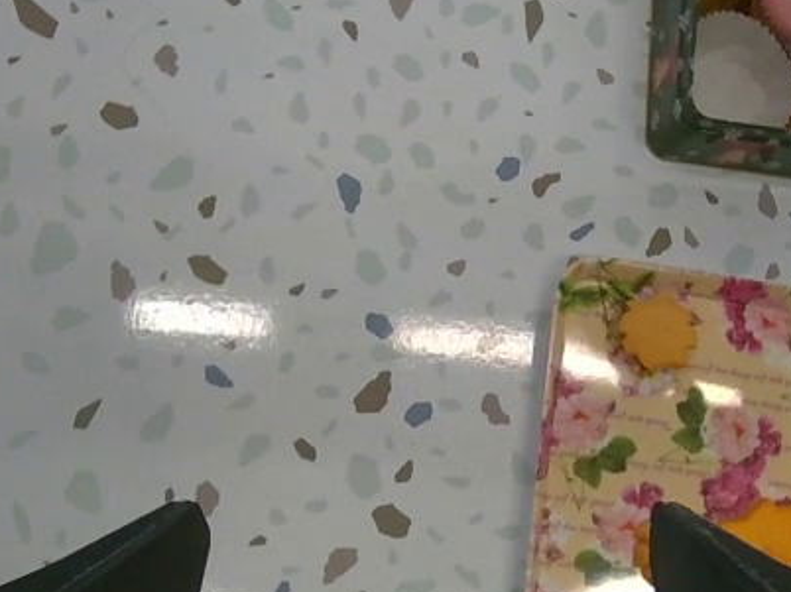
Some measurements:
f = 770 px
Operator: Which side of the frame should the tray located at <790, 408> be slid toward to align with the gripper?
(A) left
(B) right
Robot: (A) left
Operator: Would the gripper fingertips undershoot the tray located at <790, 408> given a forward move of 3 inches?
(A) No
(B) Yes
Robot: (B) Yes
